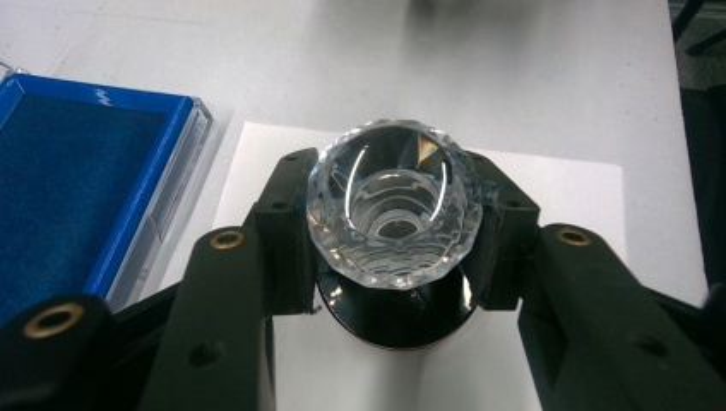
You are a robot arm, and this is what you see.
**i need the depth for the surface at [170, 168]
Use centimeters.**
14 centimeters

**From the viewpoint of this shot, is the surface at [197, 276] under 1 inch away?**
nope

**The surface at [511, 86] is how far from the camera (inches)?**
6 inches

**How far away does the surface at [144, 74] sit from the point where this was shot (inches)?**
7 inches

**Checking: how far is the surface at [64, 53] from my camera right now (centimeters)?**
18 centimeters

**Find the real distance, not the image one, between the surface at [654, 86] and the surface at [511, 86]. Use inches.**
2 inches

